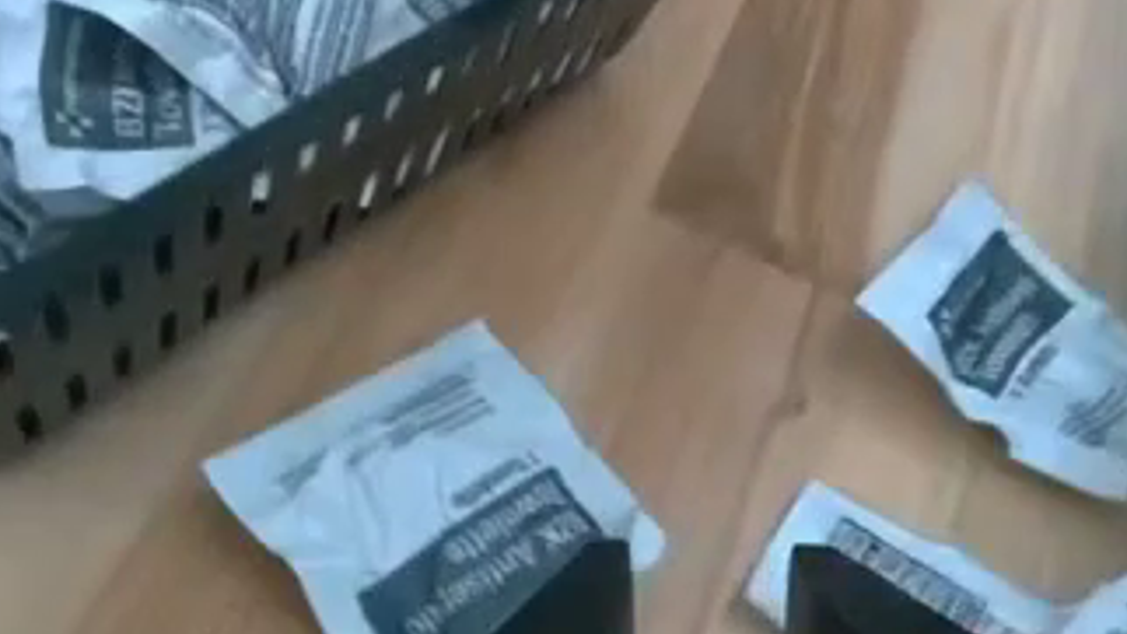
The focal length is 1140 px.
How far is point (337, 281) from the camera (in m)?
0.177
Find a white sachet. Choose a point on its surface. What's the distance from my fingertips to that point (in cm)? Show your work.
Where the fingertips would meet: pixel (723, 588), depth ≈ 10.9 cm
White sachet: pixel (421, 513), depth ≈ 15.5 cm
Ahead = object depth - fingertip depth = 15.5 - 10.9 = 4.6 cm
Right of the fingertips ≈ -3.7 cm
Down from the fingertips ≈ -0.2 cm
Straight-line distance = √(ahead² + right² + down²) = √(4.6² + (-3.7)² + (-0.2)²) = 5.9 cm
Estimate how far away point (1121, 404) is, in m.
0.189
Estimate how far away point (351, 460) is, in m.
0.156
